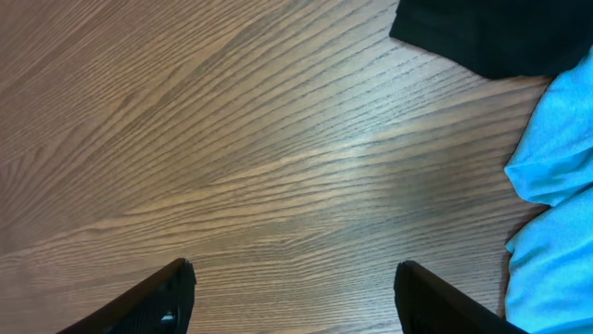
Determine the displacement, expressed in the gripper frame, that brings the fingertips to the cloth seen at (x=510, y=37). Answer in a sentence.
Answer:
Move 0.129 m right, 0.067 m up and 0.124 m forward.
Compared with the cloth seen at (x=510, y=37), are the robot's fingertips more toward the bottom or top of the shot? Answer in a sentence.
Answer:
The robot's fingertips are nearer the bottom of the shot than the cloth seen at (x=510, y=37).
